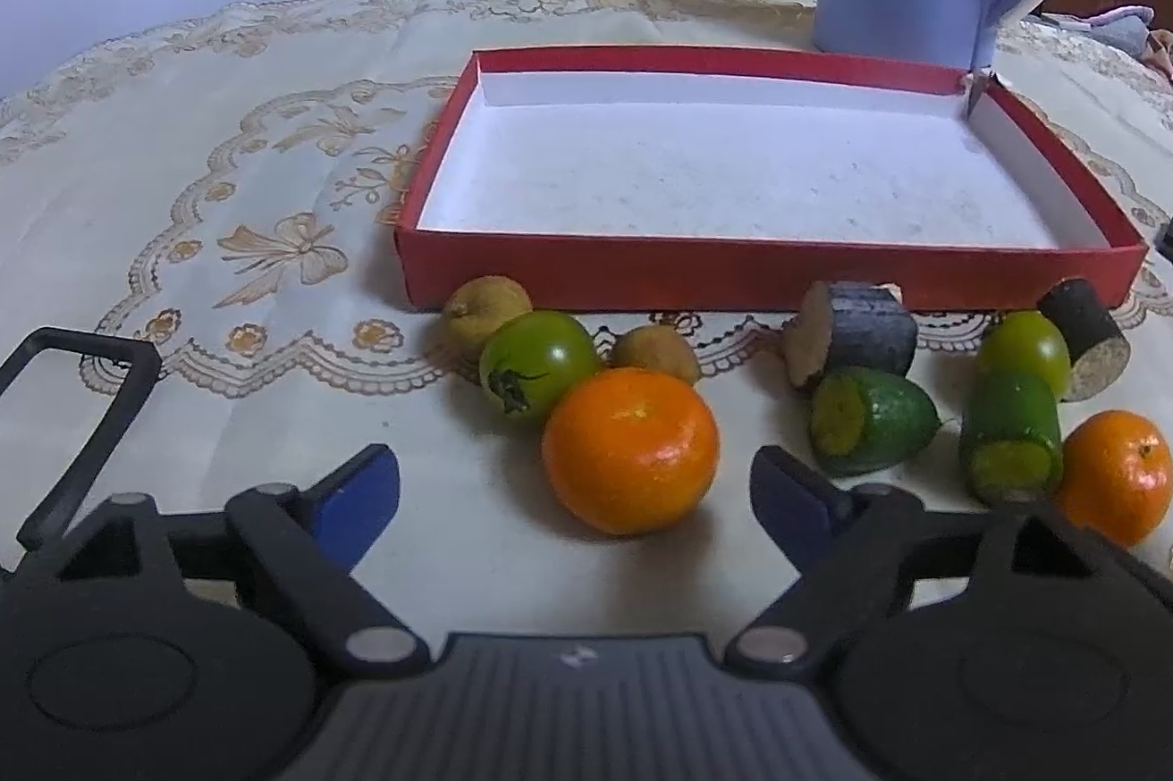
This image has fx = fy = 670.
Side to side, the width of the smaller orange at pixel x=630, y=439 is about 4.5 centimeters.
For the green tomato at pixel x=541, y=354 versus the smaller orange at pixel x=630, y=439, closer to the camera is the smaller orange.
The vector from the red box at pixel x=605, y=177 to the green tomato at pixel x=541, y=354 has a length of 14.7 centimeters.
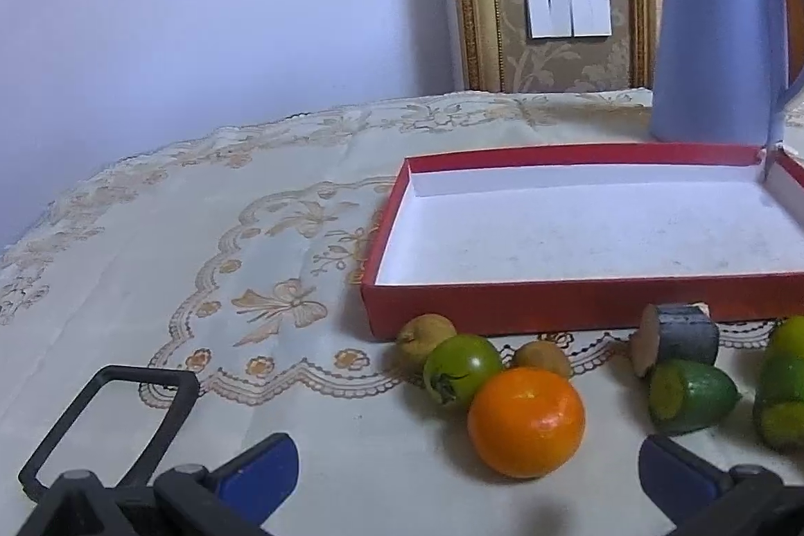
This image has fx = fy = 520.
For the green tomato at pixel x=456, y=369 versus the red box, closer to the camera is the green tomato.
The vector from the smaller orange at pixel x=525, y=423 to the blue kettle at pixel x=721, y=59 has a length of 42.5 centimeters.
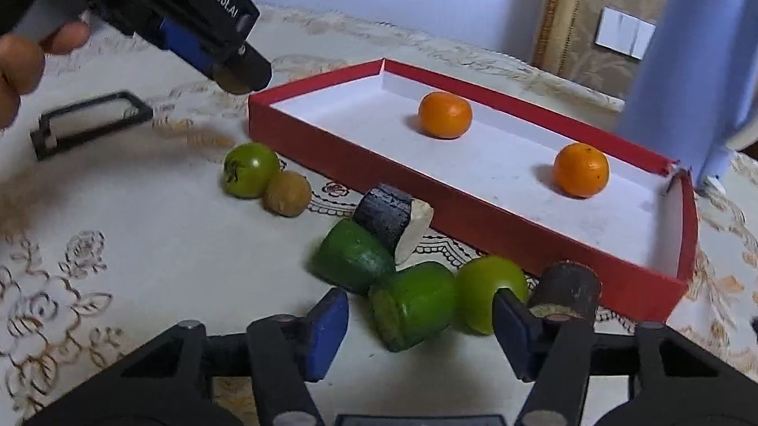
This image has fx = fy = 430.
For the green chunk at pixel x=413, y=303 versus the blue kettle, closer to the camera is the green chunk.
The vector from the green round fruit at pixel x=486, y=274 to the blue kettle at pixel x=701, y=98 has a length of 33.8 centimeters.
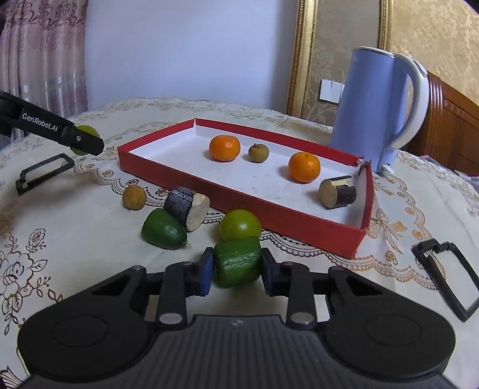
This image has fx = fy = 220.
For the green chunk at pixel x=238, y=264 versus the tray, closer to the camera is the green chunk.
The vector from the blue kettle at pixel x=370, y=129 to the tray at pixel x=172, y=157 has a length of 34.6 centimeters.
